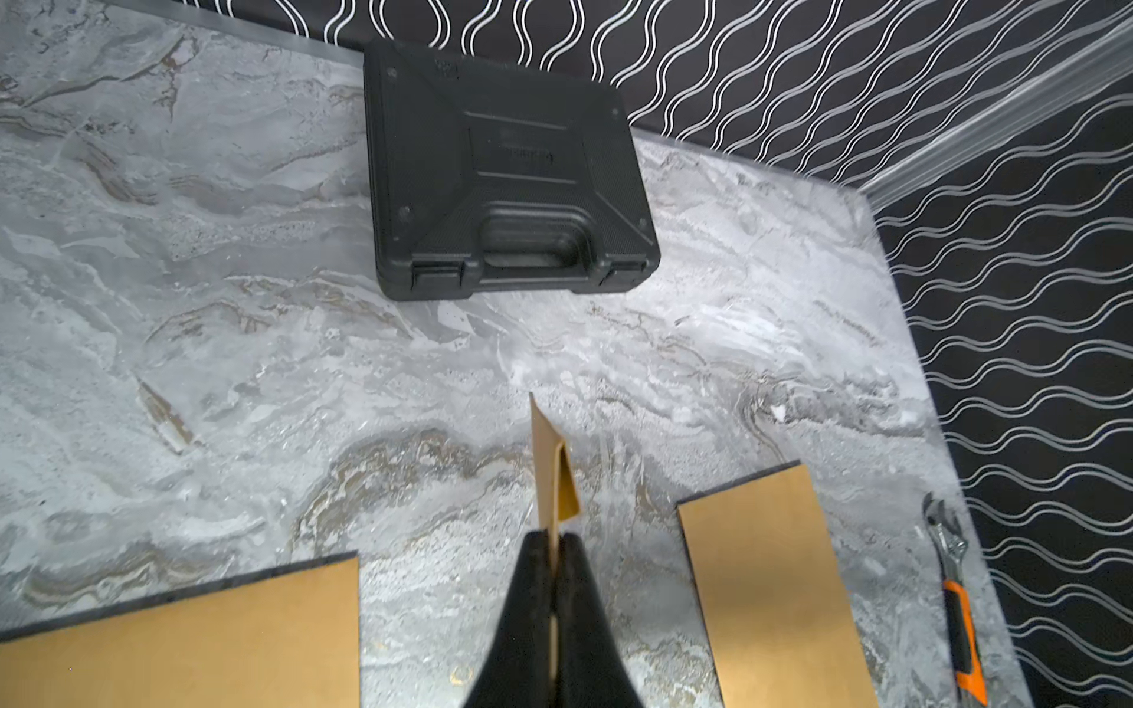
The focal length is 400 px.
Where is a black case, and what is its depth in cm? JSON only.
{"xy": [509, 193], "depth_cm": 30.2}
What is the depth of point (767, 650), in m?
0.348
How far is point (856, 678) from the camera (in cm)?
37.3
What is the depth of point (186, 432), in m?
0.244
